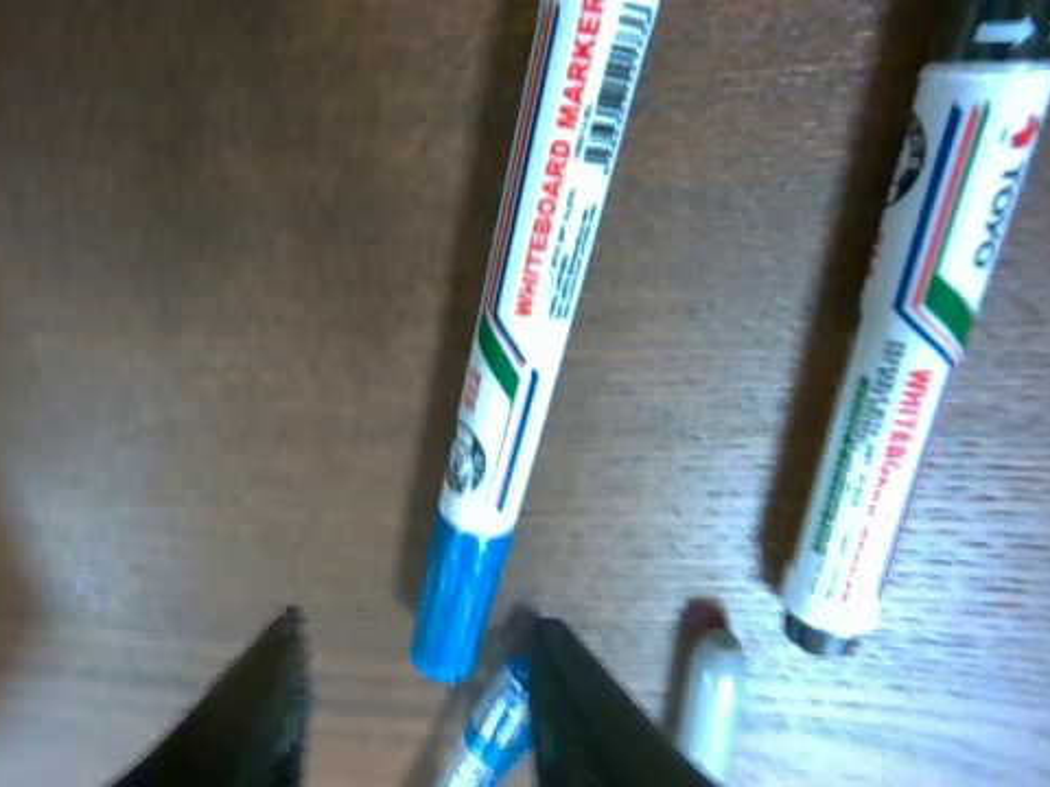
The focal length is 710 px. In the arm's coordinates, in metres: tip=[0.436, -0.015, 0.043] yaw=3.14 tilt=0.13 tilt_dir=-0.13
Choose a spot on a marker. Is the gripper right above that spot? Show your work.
Marker: at (987, 84)
Where the gripper would land: (448, 497)
Gap right in the picture ≈ 0.070 m
Gap up in the picture ≈ 0.070 m
Picture right, in the arm's axes = (cos(yaw), sin(yaw)) = (cos(3.14), sin(3.14)) = (-1.000, 0.002)
Picture up, in the arm's axes = (-sin(yaw), cos(yaw)) = (-0.002, -1.000)
Move = gap right * picture right + gap up * picture up = 0.070 * (-1.000, 0.002) + 0.070 * (-0.002, -1.000) = (-0.070, -0.070) m
Goal = tip + move = (0.436, -0.015) + (-0.070, -0.070) = (0.366, -0.085) m
Distance to move = sqrt((-0.070)^2 + (-0.070)^2) = 0.099 m
Lined up (within 0.02 m)? 0.099 >= 0.02, so no
